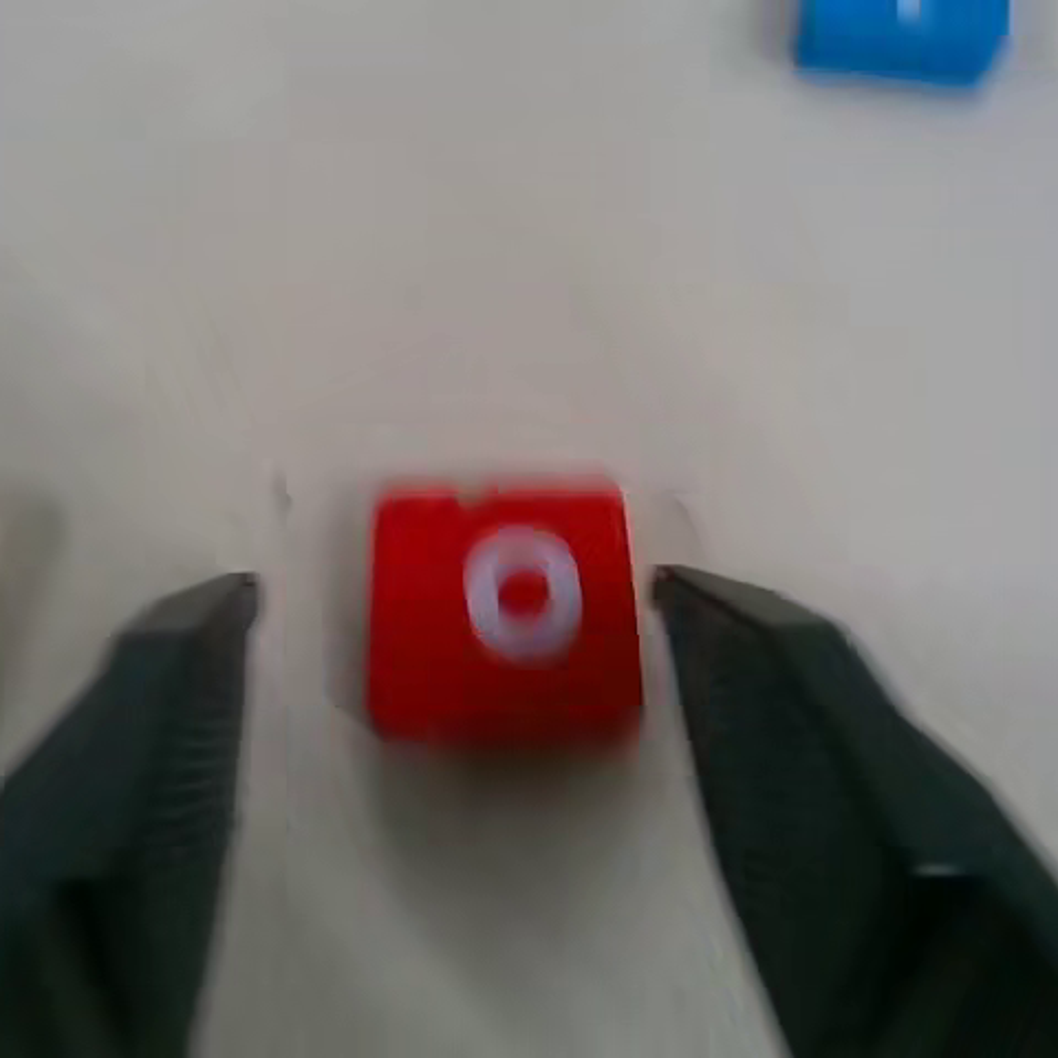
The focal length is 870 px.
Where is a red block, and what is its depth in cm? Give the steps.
Position in the image: (503, 616)
Endpoints: (371, 614), (635, 614)
Span in the image = 635 - 371 = 264 px
Actual span ≈ 3.4 cm
Depth = focal length × actual span / span in the image = 870 × 3.4 / 264 = 11.2 cm
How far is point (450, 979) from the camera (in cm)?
10.5
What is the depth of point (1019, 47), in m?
0.160
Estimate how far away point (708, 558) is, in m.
0.127
